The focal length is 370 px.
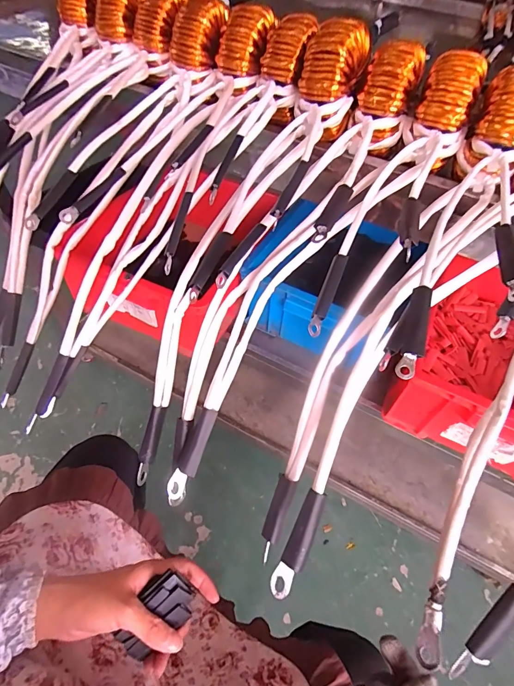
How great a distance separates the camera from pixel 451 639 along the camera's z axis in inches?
37.24

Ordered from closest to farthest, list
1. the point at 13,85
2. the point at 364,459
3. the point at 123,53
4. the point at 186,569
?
the point at 186,569, the point at 123,53, the point at 13,85, the point at 364,459

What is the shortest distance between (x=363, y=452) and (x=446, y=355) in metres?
0.45

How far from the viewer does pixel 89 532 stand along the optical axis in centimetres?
49.8

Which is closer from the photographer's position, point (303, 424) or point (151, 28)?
point (303, 424)

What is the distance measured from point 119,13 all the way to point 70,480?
0.59 meters

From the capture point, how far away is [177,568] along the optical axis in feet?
1.22

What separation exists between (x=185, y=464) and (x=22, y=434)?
43.11 inches

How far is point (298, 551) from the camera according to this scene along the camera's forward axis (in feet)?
0.91

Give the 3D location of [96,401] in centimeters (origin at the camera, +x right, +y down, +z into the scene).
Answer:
(-54.1, 19.5, 123.5)

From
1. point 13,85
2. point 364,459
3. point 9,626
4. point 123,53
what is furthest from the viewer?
point 364,459

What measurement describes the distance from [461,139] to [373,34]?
0.581ft

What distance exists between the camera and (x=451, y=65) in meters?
0.32

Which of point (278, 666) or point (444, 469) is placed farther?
point (444, 469)

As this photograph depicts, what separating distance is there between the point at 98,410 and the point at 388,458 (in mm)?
927

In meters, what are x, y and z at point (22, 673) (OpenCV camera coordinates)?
(-0.202, 0.284, 0.316)

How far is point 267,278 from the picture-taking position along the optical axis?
0.34 meters

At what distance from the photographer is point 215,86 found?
385 millimetres

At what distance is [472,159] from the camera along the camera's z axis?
32.6 centimetres

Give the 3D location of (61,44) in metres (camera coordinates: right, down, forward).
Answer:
(-0.230, -0.352, 0.433)

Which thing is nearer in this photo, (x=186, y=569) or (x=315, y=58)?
(x=315, y=58)

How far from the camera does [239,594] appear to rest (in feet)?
3.12

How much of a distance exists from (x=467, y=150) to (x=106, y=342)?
1133 millimetres
